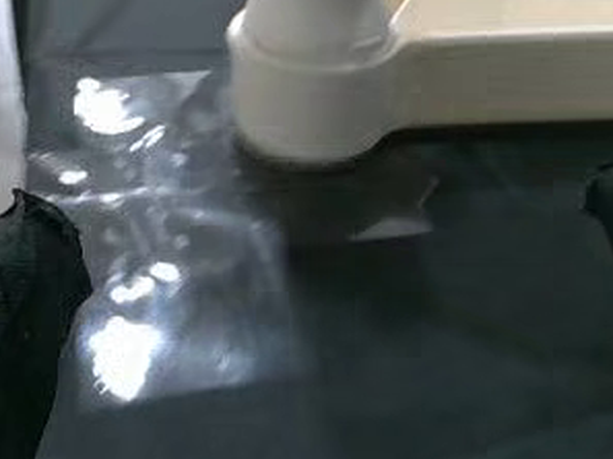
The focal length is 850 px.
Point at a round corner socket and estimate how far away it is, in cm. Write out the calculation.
Pixel: (300, 114)
Opposite edges: (234, 85), (395, 111)
Size in pixels = sqrt((395 - 234)**2 + (111 - 85)**2) = 163 px
Real size ~ 5.3 cm
Depth = focal length * real size / size in pixels = 850 * 5.3 / 163 = 27.6 cm
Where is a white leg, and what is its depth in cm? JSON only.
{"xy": [314, 42], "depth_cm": 25.3}
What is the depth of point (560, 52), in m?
0.278
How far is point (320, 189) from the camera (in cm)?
25.8
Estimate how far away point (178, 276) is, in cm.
22.5
